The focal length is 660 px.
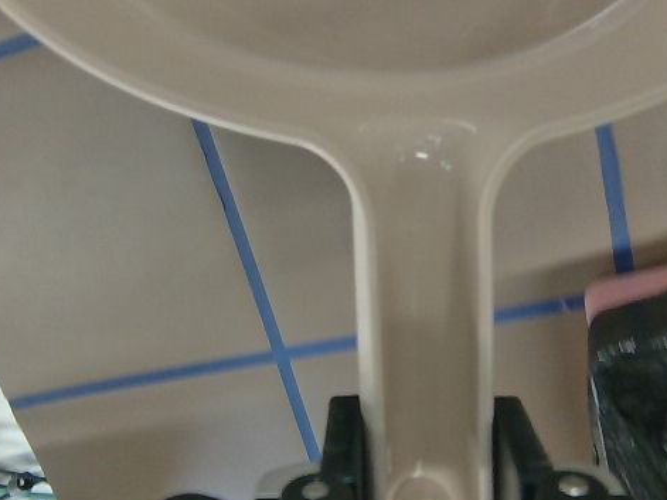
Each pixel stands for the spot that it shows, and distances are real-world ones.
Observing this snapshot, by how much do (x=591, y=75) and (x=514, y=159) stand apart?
3.8 cm

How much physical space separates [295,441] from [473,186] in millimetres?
412

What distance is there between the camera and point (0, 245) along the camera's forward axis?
0.515 m

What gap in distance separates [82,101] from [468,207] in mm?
379

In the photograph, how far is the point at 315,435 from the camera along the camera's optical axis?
1.685ft

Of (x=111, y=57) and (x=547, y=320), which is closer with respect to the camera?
(x=111, y=57)

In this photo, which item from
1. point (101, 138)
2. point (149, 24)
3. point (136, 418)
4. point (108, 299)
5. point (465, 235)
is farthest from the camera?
point (136, 418)

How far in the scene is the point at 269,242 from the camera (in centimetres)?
46.4

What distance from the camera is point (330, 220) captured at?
1.464 feet

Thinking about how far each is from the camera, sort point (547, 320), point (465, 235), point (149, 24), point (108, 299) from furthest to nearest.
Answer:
point (108, 299) > point (547, 320) > point (149, 24) > point (465, 235)

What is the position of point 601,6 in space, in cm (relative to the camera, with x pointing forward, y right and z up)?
(20.3, 8.3, 7.6)

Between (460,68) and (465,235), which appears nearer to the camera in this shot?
(465,235)

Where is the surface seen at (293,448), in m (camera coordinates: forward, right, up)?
(0.523, -0.031, -0.157)

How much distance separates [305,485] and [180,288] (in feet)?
1.304

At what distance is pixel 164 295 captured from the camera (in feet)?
1.634

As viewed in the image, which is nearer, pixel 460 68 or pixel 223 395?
pixel 460 68

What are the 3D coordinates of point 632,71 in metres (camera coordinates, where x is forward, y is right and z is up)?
(0.156, 0.072, 0.043)

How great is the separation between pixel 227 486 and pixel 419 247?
460mm

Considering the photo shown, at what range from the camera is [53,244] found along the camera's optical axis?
50.4 cm

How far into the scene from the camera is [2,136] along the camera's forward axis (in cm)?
48.2

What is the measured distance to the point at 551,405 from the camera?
0.458m

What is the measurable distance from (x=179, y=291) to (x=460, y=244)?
0.375m

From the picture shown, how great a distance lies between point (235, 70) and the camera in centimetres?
18.5
